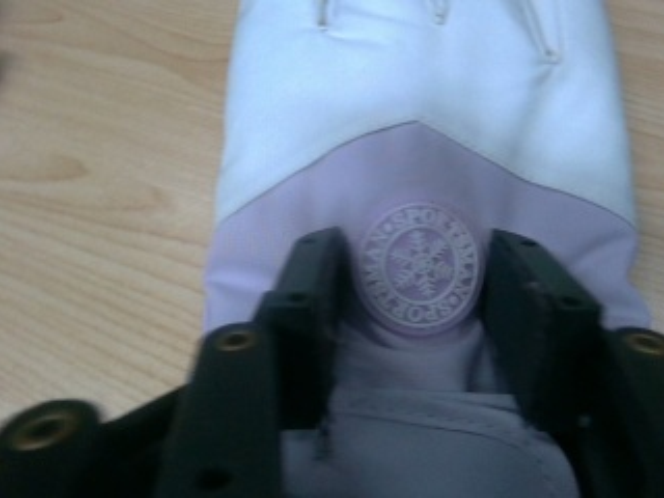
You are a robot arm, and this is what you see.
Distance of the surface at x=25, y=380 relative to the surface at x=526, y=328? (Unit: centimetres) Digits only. 13.2
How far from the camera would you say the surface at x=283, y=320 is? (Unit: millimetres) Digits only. 70
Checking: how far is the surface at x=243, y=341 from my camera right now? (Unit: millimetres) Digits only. 68
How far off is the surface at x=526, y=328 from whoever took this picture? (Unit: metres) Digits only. 0.073
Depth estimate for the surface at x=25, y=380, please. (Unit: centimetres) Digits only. 13.1
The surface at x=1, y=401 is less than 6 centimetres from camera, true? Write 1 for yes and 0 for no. 0
